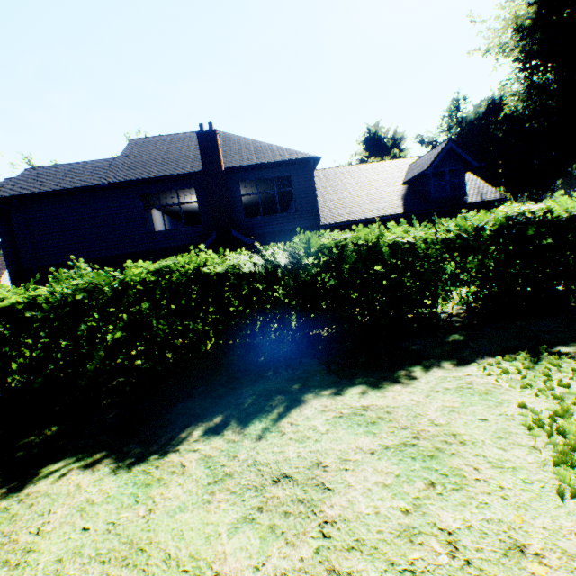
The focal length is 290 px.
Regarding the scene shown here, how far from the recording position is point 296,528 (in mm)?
2275

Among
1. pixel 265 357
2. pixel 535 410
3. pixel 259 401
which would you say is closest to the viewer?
pixel 535 410

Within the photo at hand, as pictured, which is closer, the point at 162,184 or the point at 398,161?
the point at 162,184

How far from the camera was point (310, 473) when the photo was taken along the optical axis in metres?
2.78

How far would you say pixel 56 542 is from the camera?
2.59 m

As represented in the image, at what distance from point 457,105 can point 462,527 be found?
6794 cm

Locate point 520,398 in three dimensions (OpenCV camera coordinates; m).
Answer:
(2.67, 1.27, 3.31)

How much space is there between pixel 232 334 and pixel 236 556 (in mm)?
3672

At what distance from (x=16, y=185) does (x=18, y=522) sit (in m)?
17.9

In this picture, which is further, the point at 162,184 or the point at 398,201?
the point at 398,201

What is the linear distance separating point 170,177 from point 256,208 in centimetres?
1089

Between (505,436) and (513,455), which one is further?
(505,436)

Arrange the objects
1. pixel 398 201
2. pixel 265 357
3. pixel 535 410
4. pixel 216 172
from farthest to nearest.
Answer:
pixel 398 201 → pixel 216 172 → pixel 265 357 → pixel 535 410

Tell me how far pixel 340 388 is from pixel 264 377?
1.45 metres

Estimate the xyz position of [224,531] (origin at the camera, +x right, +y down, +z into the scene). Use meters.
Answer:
(-0.54, 2.07, 2.45)

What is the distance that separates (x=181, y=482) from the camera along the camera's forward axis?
312 centimetres

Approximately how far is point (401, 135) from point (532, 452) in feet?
190

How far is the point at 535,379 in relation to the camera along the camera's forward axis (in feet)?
11.9

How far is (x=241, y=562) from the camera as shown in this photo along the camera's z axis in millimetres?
2143

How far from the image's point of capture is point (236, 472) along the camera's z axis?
10.2ft

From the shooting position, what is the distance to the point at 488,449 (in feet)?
8.46

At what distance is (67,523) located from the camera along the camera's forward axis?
278cm

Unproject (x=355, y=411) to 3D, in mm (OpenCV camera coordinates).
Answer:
(820, 1494, 3477)
